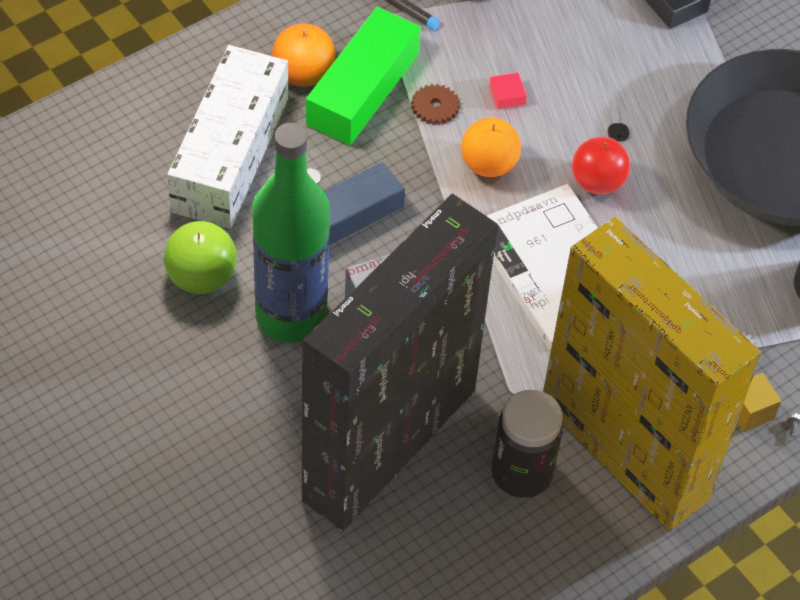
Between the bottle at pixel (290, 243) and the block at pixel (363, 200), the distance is 23 centimetres.
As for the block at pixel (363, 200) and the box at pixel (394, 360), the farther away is the block.
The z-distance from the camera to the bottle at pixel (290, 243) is 202 centimetres.
